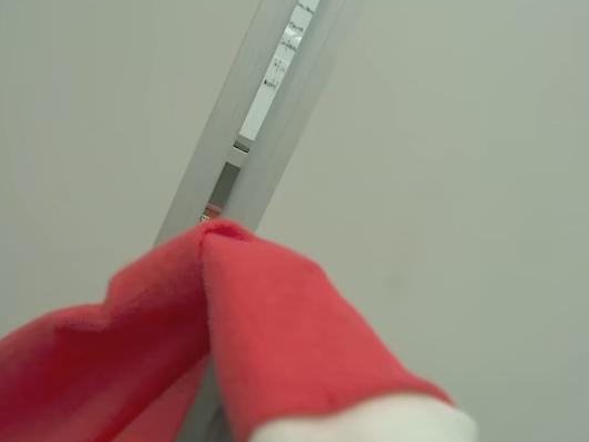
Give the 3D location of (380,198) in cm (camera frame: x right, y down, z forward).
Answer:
(9.0, -2.3, 58.0)

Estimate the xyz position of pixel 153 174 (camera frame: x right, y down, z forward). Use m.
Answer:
(-0.128, -0.042, 0.487)

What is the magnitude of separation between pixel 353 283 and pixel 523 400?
341 mm

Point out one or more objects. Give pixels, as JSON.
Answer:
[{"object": "red-and-white garment", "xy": [277, 357]}]

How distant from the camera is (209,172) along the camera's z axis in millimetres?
503

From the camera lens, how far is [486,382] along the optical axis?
2.337ft

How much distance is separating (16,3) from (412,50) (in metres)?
0.360

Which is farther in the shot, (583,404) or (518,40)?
(583,404)

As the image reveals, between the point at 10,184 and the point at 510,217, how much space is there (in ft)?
1.763

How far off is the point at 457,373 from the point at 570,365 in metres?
0.197

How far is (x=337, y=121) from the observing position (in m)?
0.538

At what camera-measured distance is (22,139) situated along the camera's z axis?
0.436 m

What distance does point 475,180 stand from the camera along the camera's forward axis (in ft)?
2.044

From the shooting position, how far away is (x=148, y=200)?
0.493 m

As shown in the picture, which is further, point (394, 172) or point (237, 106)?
point (394, 172)

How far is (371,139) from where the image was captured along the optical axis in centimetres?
55.7

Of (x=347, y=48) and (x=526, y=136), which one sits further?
(x=526, y=136)

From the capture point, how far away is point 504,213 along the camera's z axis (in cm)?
65.1
